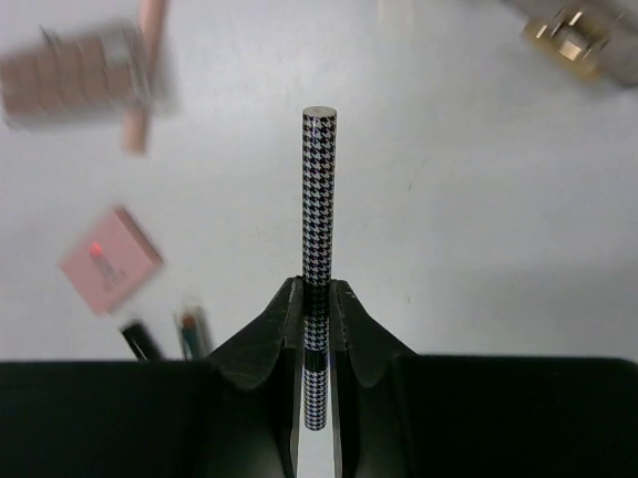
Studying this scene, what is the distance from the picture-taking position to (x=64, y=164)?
316 mm

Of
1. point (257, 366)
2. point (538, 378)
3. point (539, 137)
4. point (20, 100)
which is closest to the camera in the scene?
point (538, 378)

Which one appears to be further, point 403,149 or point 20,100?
point 20,100

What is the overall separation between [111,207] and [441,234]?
22.9cm

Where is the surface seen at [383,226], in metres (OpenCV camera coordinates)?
(0.038, -0.008, 0.259)

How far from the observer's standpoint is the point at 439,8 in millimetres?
225

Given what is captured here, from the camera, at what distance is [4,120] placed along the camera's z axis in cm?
32.2

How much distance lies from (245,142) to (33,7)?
184mm

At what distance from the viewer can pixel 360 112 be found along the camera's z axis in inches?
9.79

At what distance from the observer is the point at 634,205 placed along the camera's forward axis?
0.723 ft

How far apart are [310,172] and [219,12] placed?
7.75 inches

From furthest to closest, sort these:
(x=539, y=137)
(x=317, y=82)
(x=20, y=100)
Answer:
1. (x=20, y=100)
2. (x=317, y=82)
3. (x=539, y=137)

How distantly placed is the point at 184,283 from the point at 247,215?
0.072 metres

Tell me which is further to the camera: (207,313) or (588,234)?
(207,313)

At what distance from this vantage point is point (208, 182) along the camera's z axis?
28.5cm

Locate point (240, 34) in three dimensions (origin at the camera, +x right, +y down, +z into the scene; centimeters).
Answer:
(-4.7, -12.3, 25.8)

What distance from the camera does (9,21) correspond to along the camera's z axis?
0.303 metres

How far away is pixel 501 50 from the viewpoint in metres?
0.222

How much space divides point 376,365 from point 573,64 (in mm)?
189

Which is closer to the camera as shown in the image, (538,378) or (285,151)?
(538,378)

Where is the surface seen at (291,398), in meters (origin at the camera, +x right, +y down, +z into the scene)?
(-0.007, 0.040, 0.109)

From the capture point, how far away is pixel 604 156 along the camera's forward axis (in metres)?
0.219

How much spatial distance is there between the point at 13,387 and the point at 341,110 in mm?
238
